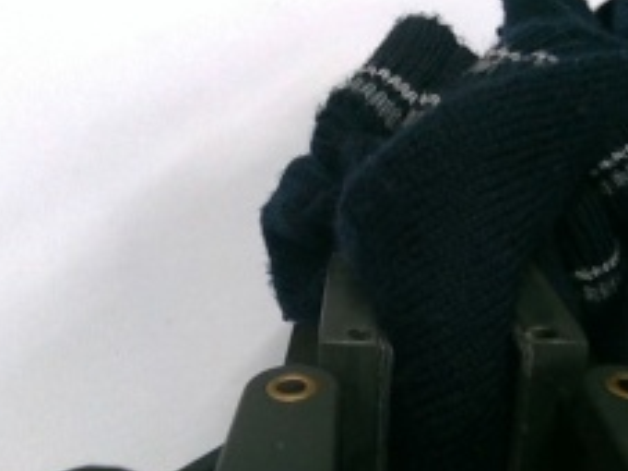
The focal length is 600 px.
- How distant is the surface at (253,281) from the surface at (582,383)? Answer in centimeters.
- 13.0 cm
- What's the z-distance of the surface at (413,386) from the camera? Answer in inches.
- 3.2 in
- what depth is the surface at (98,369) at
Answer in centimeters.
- 17.6 cm
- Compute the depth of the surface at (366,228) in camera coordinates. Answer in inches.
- 3.4 in
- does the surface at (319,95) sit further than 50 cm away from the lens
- no
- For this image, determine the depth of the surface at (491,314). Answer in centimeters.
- 8.2 cm
